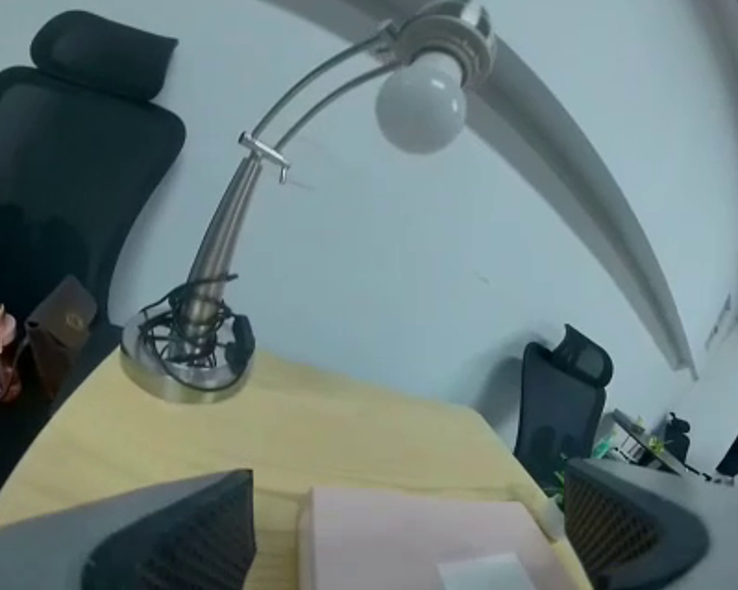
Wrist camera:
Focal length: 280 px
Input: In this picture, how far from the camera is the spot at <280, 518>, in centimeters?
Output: 17.2 cm.
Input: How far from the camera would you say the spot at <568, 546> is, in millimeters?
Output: 223 mm.
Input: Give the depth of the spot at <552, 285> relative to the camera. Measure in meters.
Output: 0.915 m.
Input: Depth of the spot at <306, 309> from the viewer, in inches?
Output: 29.6 in.
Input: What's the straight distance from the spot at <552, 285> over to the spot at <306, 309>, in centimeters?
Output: 86.9 cm.
